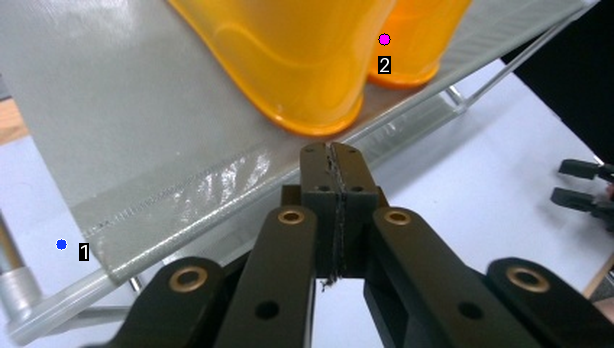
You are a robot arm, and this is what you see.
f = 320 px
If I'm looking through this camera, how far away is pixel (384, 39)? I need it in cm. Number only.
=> 17.6
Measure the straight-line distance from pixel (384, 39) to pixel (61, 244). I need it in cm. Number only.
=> 33.5
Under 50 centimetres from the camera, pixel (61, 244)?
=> yes
